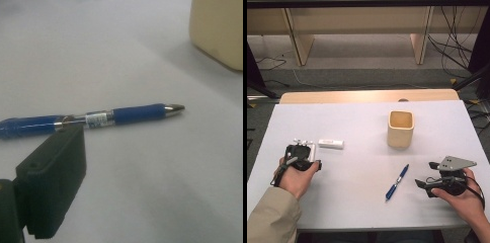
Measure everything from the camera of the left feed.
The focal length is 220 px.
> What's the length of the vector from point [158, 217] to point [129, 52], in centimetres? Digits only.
16.3
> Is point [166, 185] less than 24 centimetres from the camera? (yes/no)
Yes
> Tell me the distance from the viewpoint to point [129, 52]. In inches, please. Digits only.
8.9
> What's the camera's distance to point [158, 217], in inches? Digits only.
4.9
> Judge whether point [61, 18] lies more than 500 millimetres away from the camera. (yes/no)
No
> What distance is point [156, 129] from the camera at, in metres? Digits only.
0.163
